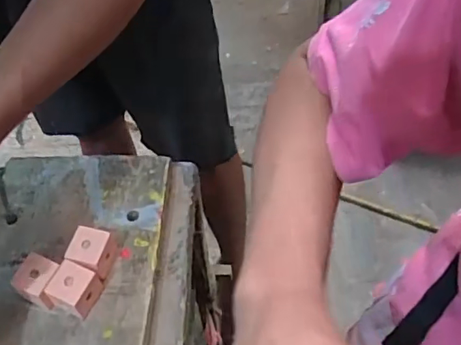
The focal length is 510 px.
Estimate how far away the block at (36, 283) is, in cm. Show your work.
Endpoints: (11, 283), (53, 304)
Physical size ≈ 4.0 cm
Size in the image = √((53 - 11)² + (304 - 283)²) = 47 px
Distance = focal length × physical size / size in the image = 510 × 4.0 / 47 = 43.4 cm
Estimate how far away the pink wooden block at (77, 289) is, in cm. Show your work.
Endpoints: (53, 275), (95, 302)
Physical size ≈ 4.2 cm
Size in the image = √((95 - 53)² + (302 - 275)²) = 50 px
Distance = focal length × physical size / size in the image = 510 × 4.2 / 50 = 42.8 cm
